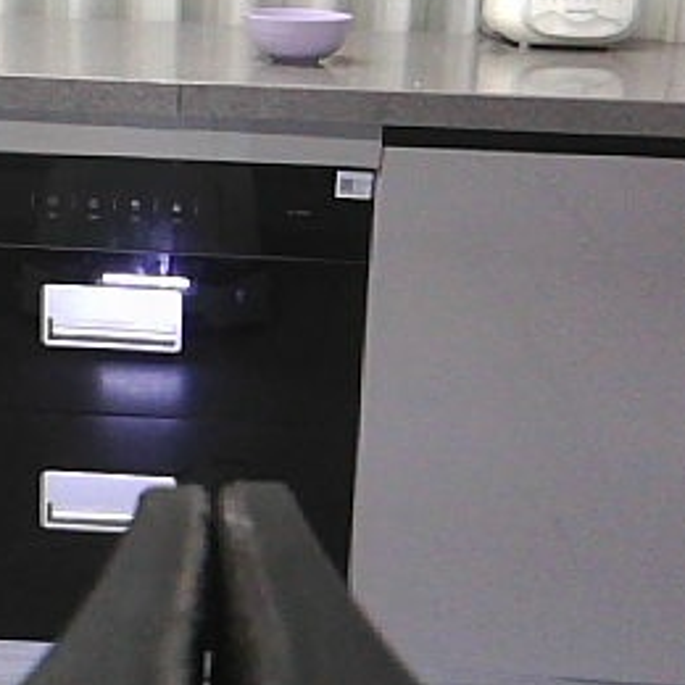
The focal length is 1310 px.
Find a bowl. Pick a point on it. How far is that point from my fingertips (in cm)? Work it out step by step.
Where the fingertips would meet: at (219, 579), depth ≈ 12.0 cm
Bowl: at (299, 32), depth ≈ 153.1 cm
Forward = object depth − fingertip depth = 153.1 − 12.0 = 141.1 cm
Right of the fingertips ≈ 9.4 cm
Down from the fingertips ≈ -28.8 cm
Straight-line distance = √(forward² + right² + down²) = √(141.1² + 9.4² + (-28.8)²) = 144.3 cm
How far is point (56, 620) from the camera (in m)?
1.625
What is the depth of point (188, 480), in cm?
155.8
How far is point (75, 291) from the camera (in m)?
1.495
